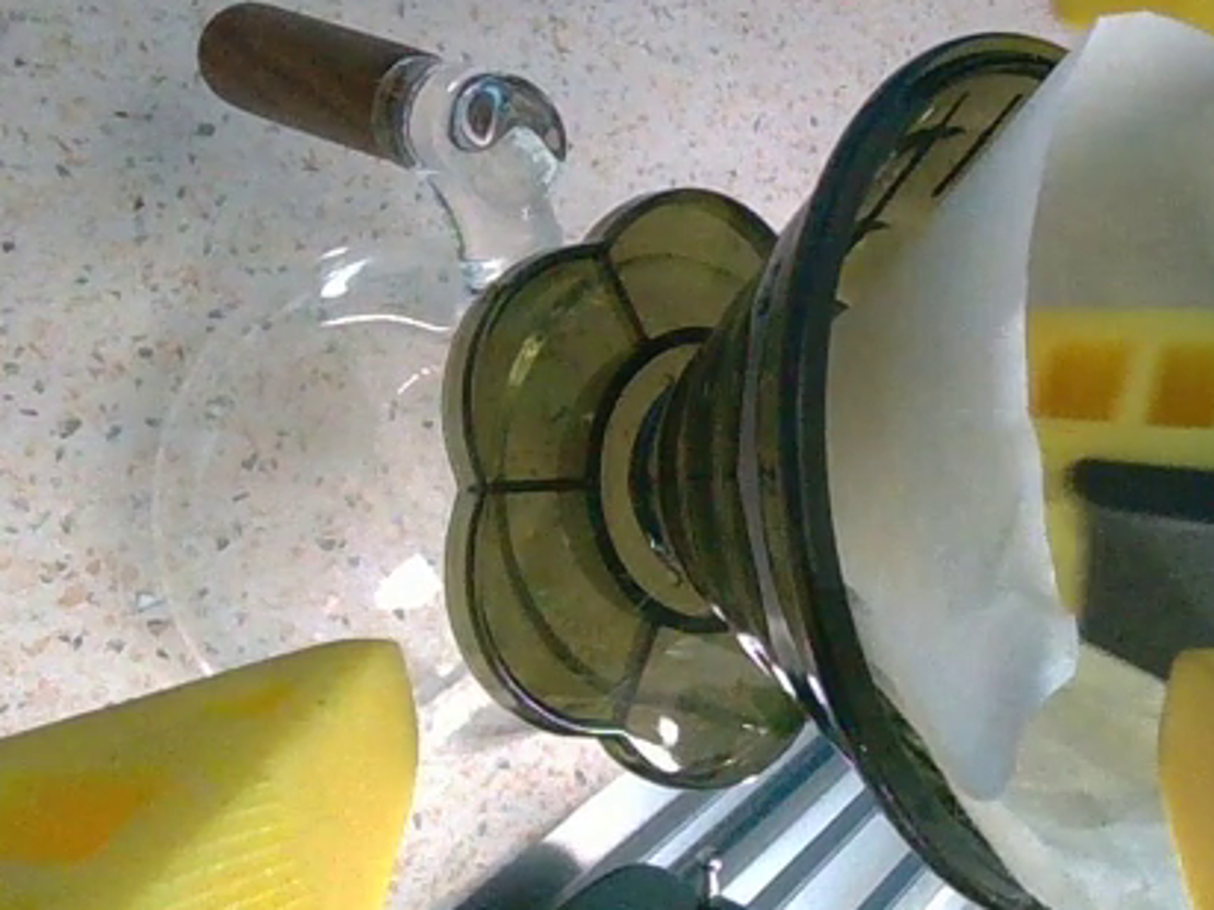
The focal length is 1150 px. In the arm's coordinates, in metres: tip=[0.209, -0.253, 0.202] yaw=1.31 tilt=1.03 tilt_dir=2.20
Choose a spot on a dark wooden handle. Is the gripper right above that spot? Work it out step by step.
Dark wooden handle: pixel (313, 69)
Spot straight below the gripper: (86, 633)
Gap right in the picture ≈ 0.004 m
Gap up in the picture ≈ 0.100 m
Picture right, in the arm's axes = (cos(yaw), sin(yaw)) = (cos(1.31), sin(1.31)) = (0.258, 0.966)
Picture up, in the arm's axes = (-sin(yaw), cos(yaw)) = (-0.966, 0.258)
Move = gap right × picture right + gap up × picture up = 0.004 × (0.258, 0.966) + 0.100 × (-0.966, 0.258) = (-0.096, 0.030) m
New position = tip + move = (0.209, -0.253) + (-0.096, 0.030) = (0.113, -0.223) m
Length of the move = √((-0.096)² + 0.030²) = 0.101 m
Lined up (within 0.02 m)? 0.101 ≥ 0.02, so no
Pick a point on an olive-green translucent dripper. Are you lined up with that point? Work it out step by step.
Olive-green translucent dripper: pixel (626, 499)
Spot straight below the gripper: (86, 633)
Gap right in the picture ≈ 0.042 m
Gap up in the picture ≈ 0.024 m
Picture right, in the arm's axes = (cos(yaw), sin(yaw)) = (cos(1.31), sin(1.31)) = (0.258, 0.966)
Picture up, in the arm's axes = (-sin(yaw), cos(yaw)) = (-0.966, 0.258)
Move = gap right × picture right + gap up × picture up = 0.042 × (0.258, 0.966) + 0.024 × (-0.966, 0.258) = (-0.012, 0.047) m
New position = tip + move = (0.209, -0.253) + (-0.012, 0.047) = (0.197, -0.206) m
Length of the move = √((-0.012)² + 0.047²) = 0.049 m
Lined up (within 0.02 m)? 0.049 ≥ 0.02, so no
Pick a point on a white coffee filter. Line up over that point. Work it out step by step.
White coffee filter: pixel (1153, 172)
Spot straight below the gripper: (86, 633)
Gap right in the picture ≈ 0.058 m
Gap up in the picture ≈ 0.060 m
Picture right, in the arm's axes = (cos(yaw), sin(yaw)) = (cos(1.31), sin(1.31)) = (0.258, 0.966)
Picture up, in the arm's axes = (-sin(yaw), cos(yaw)) = (-0.966, 0.258)
Move = gap right × picture right + gap up × picture up = 0.058 × (0.258, 0.966) + 0.060 × (-0.966, 0.258) = (-0.043, 0.072) m
New position = tip + move = (0.209, -0.253) + (-0.043, 0.072) = (0.166, -0.181) m
Length of the move = √((-0.043)² + 0.072²) = 0.084 m
Lined up already (within 0.02 m)? 0.084 ≥ 0.02, so no
